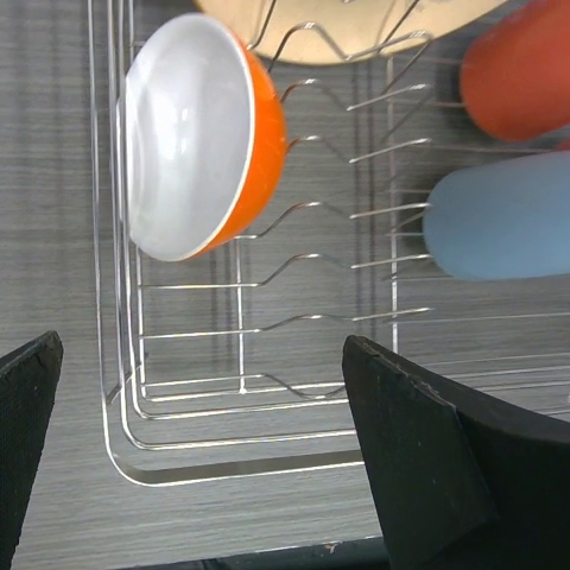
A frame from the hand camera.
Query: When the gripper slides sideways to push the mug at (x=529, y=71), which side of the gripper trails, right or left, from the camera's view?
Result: left
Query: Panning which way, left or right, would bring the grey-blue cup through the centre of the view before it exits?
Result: right
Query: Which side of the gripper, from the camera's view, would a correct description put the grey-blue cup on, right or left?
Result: right
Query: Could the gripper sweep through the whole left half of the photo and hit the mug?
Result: no
